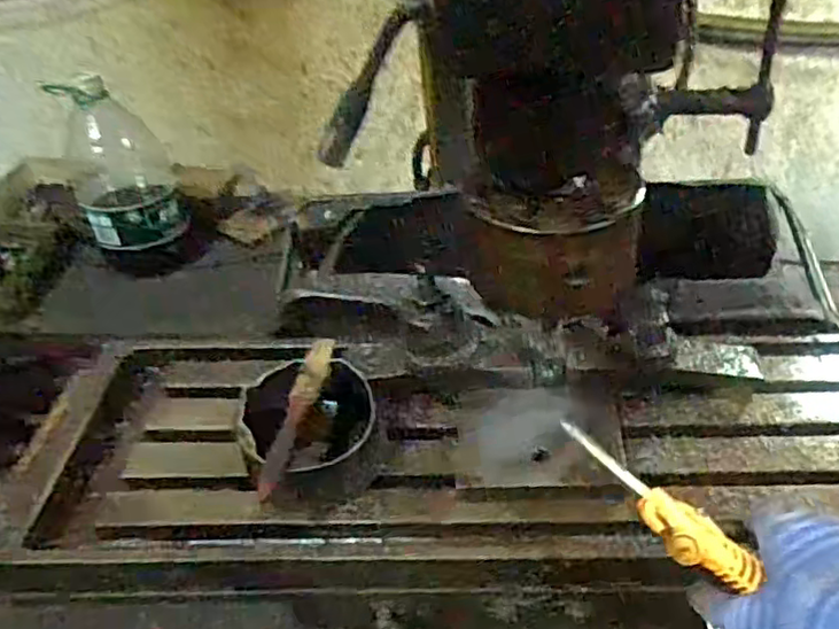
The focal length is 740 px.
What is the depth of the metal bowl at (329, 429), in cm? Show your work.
Edges: (235, 423), (382, 423)
True size across the view: about 11.5 cm
Size in the image = 382 - 235 = 147 px
Depth = focal length * true size / size in the image = 740 * 11.5 / 147 = 57.9 cm
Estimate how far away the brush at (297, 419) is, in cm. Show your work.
Edges: (329, 339), (259, 499)
True size across the view: about 13.4 cm
Size in the image = sqrt((329 - 259)^2 + (499 - 339)^2) = 175 px
Depth = focal length * true size / size in the image = 740 * 13.4 / 175 = 56.7 cm
